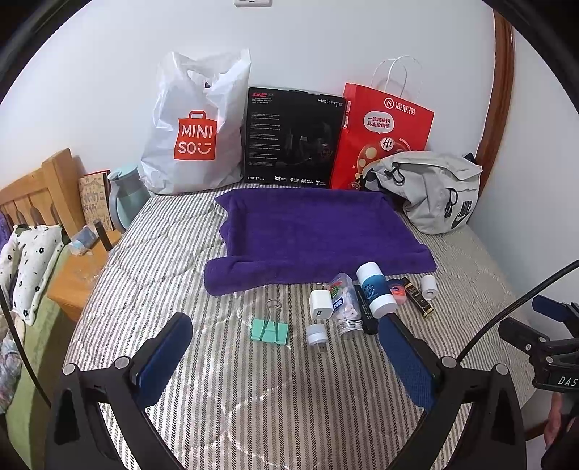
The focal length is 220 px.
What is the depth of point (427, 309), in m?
0.28
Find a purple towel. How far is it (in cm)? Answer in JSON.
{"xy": [282, 235], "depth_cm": 38.0}
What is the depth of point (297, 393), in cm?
20.2
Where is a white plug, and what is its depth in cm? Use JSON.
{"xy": [320, 299], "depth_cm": 27.0}
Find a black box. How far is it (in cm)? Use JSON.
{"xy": [292, 128], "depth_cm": 42.9}
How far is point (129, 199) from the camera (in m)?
0.44
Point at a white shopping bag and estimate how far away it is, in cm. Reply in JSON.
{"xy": [194, 144], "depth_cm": 37.1}
